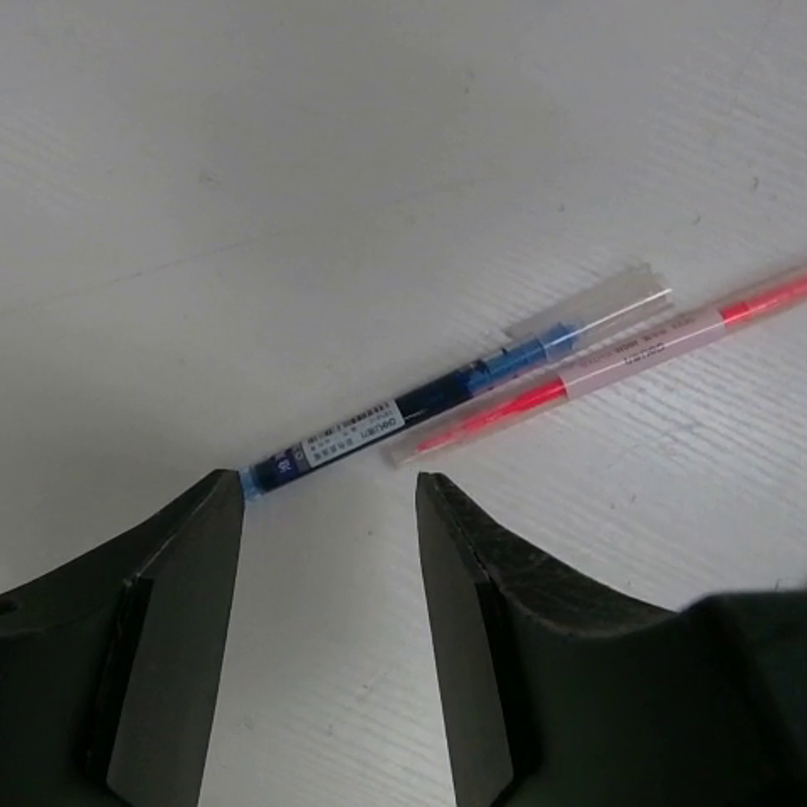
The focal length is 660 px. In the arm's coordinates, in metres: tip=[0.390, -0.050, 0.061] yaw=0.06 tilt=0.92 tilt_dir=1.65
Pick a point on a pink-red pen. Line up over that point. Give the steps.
Pink-red pen: at (705, 327)
Going straight down, the gripper lands at: (338, 472)
Gap right in the picture ~ 0.105 m
Gap up in the picture ~ 0.042 m
Picture right, in the arm's axes = (cos(yaw), sin(yaw)) = (cos(0.06), sin(0.06)) = (0.998, 0.060)
Picture up, in the arm's axes = (-sin(yaw), cos(yaw)) = (-0.060, 0.998)
Move = gap right * picture right + gap up * picture up = 0.105 * (0.998, 0.060) + 0.042 * (-0.060, 0.998) = (0.102, 0.048) m
Target = tip + move = (0.390, -0.050) + (0.102, 0.048) = (0.492, -0.002) m
Length of the move = sqrt(0.102**2 + 0.048**2) = 0.113 m
Lined up to begin with (within 0.02 m)? 0.113 >= 0.02, so no
